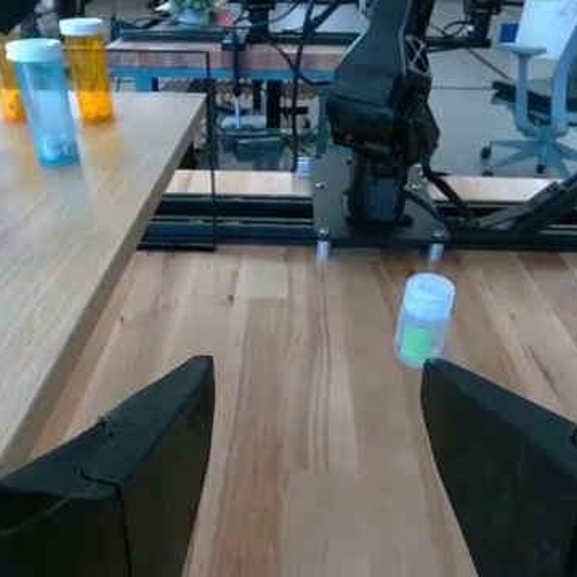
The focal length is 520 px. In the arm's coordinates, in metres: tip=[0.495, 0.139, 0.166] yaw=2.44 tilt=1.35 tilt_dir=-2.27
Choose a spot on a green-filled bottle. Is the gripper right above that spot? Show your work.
Green-filled bottle: at (422, 318)
Spot straight below the gripper: below the image
Gap right in the image: about 0.080 m
Gap up in the image: about 0.196 m
Image right, in the arm's axes = (cos(yaw), sin(yaw)) = (cos(2.44), sin(2.44)) = (-0.764, 0.645)
Image up, in the arm's axes = (-sin(yaw), cos(yaw)) = (-0.645, -0.764)
Move = gap right * image right + gap up * image up = 0.080 * (-0.764, 0.645) + 0.196 * (-0.645, -0.764) = (-0.188, -0.098) m
Goal = tip + move = (0.495, 0.139) + (-0.188, -0.098) = (0.307, 0.041) m
Length of the move = sqrt((-0.188)^2 + (-0.098)^2) = 0.212 m
Lined up (within 0.02 m)? 0.212 >= 0.02, so no
